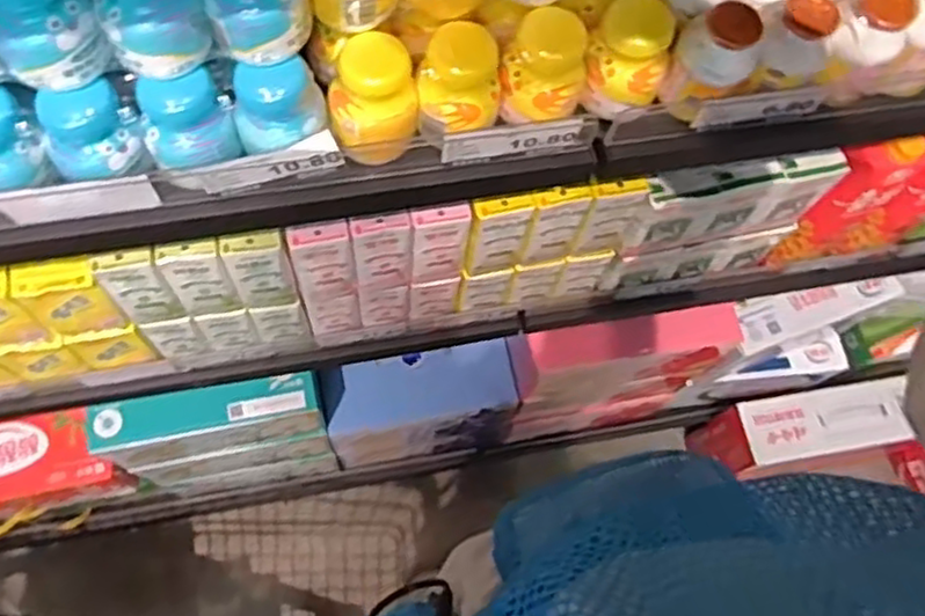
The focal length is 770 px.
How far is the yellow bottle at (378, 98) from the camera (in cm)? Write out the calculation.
Edge pixels: (374, 30), (374, 165)
Physical span ≈ 8.4 cm
Span in pixels = 165 − 30 = 135 px
Distance = focal length × physical span ÷ span in pixels = 770 × 8.4 ÷ 135 = 47.9 cm
